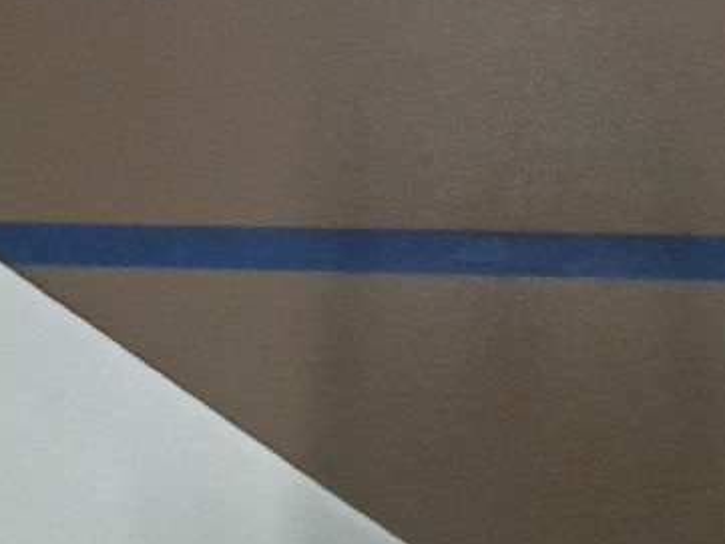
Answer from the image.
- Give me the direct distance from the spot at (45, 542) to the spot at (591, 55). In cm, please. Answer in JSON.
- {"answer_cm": 15.2}
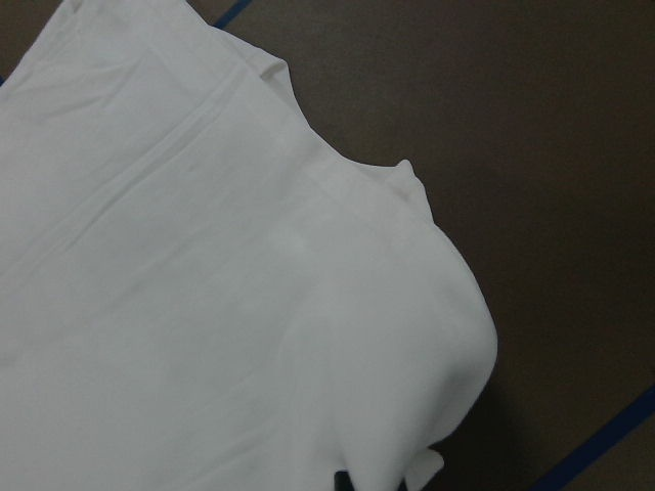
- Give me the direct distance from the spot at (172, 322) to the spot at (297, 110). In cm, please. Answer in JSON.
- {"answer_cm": 16.8}
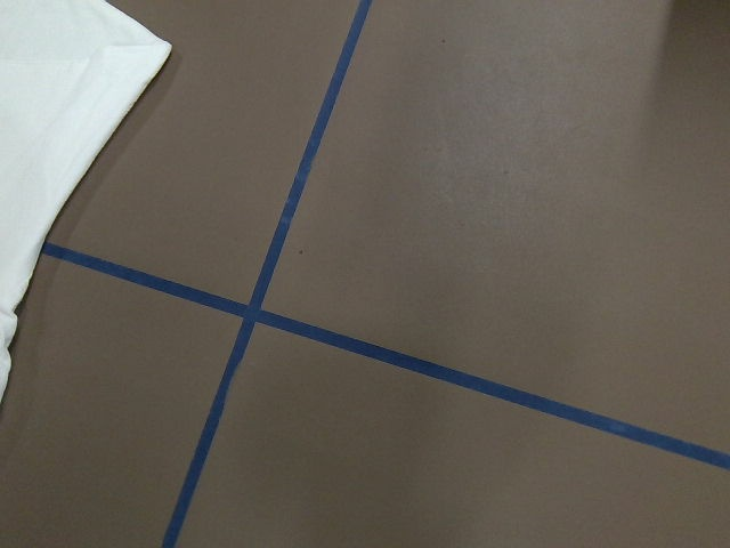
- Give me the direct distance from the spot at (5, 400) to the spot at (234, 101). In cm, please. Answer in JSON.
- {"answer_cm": 30.0}
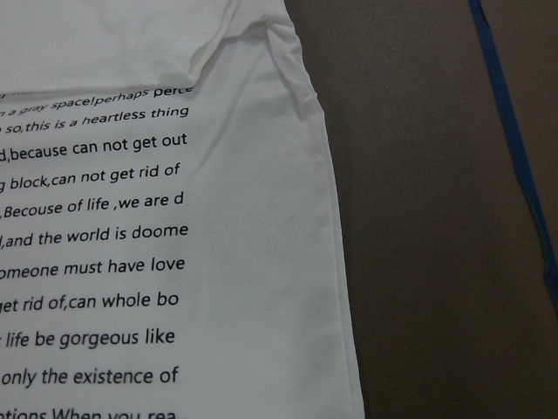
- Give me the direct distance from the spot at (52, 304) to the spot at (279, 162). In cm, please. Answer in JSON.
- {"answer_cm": 17.5}
